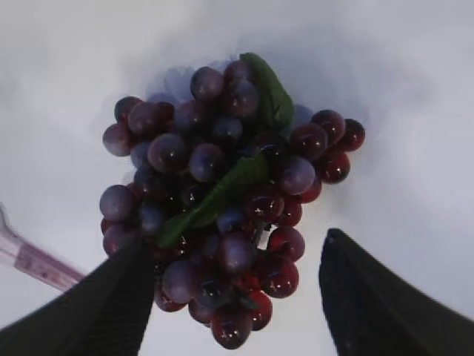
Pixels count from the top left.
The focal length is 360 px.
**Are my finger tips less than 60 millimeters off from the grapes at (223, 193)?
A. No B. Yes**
B

